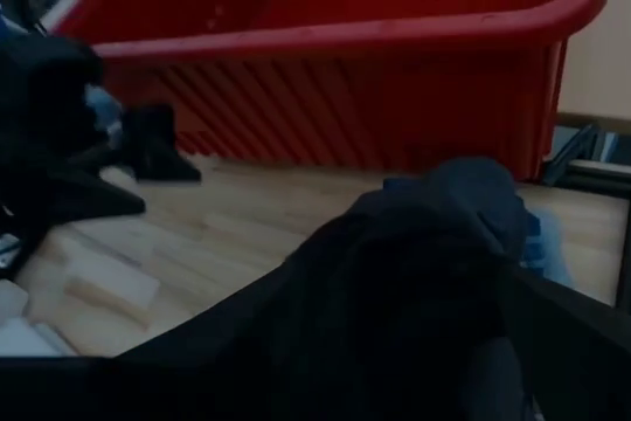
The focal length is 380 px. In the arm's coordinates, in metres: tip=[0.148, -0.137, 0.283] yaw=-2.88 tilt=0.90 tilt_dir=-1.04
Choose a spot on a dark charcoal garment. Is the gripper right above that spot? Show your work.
Dark charcoal garment: pixel (400, 326)
Where the gripper would land: (446, 332)
Offset right in the picture: about -0.023 m
Offset up in the picture: about 0.004 m
Picture right, in the arm's axes = (cos(yaw), sin(yaw)) = (cos(-2.88), sin(-2.88)) = (-0.966, -0.259)
Picture up, in the arm's axes = (-sin(yaw), cos(yaw)) = (0.259, -0.966)
Move = offset right * picture right + offset up * picture up = -0.023 * (-0.966, -0.259) + 0.004 * (0.259, -0.966) = (0.023, 0.002) m
New position = tip + move = (0.148, -0.137) + (0.023, 0.002) = (0.171, -0.135) m
Distance to move = sqrt(0.023^2 + 0.002^2) = 0.023 m
Lined up (within 0.02 m)? 0.023 >= 0.02, so no
